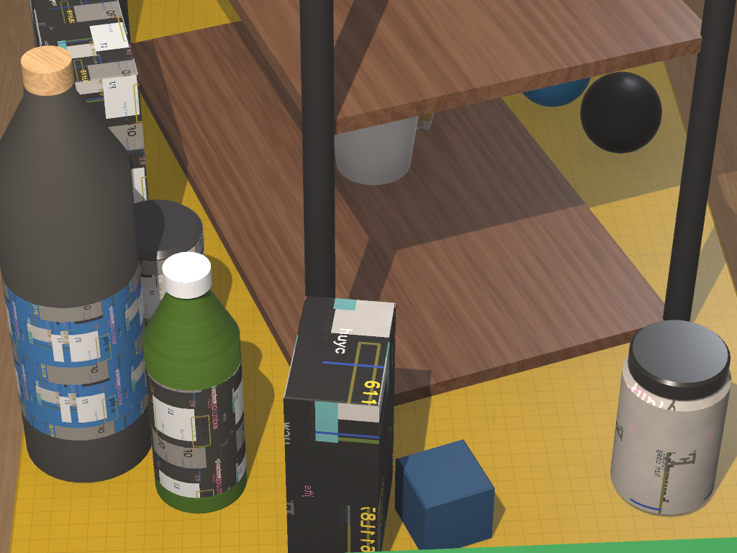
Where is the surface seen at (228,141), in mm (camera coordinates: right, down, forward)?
(-115, -111, 1619)

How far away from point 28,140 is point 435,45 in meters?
0.276

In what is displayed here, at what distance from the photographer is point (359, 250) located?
151.0cm

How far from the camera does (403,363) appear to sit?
1411 mm

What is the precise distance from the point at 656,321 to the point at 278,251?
0.953ft

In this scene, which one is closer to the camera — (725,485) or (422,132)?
(725,485)

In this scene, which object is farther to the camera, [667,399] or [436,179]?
[436,179]

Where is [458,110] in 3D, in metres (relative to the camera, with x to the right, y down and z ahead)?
(0.075, -0.139, 1.655)

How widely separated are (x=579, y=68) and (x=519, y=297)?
0.251 metres

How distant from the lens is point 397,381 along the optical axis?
139.6 centimetres

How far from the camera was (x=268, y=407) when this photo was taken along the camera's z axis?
1.392 metres

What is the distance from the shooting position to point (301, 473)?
1211 mm

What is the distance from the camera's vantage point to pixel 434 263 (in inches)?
58.98

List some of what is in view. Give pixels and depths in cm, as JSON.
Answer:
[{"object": "bottle", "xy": [72, 279], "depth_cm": 122.1}, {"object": "ball", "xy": [620, 112], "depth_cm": 158.3}]

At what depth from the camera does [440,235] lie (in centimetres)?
152.5

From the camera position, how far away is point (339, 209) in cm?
155.0

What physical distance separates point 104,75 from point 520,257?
0.358 metres
